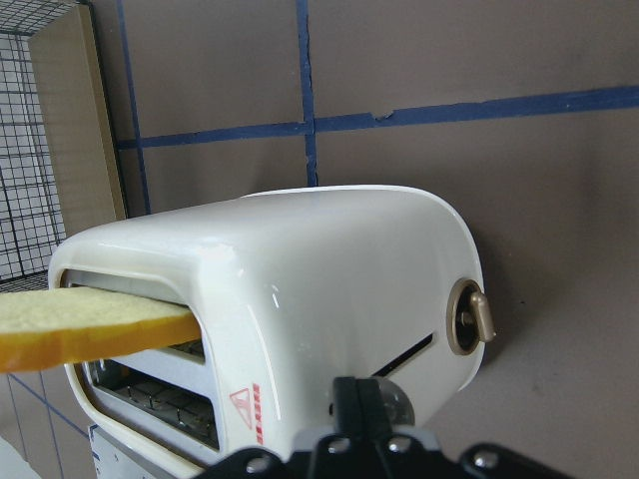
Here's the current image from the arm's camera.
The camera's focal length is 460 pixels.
From the camera, how far is pixel (554, 434)? Reply in plain English. Answer: Pixel (554, 434) sits 26.6 cm from the camera.
Compute the depth of pixel (330, 346) in camera coordinates. Reply in plain English. Answer: Pixel (330, 346) sits 17.1 cm from the camera.
Tell me the distance between pixel (614, 227) and pixel (42, 400). Reply in plain English. Answer: The distance from pixel (614, 227) to pixel (42, 400) is 104.3 cm.
Looking at this photo, would you say pixel (388, 76) is nearer to the camera than pixel (618, 403)? (Y/N) Answer: N
Check whether the distance from the camera to pixel (614, 227) exceeds 60 cm. (Y/N) Answer: N
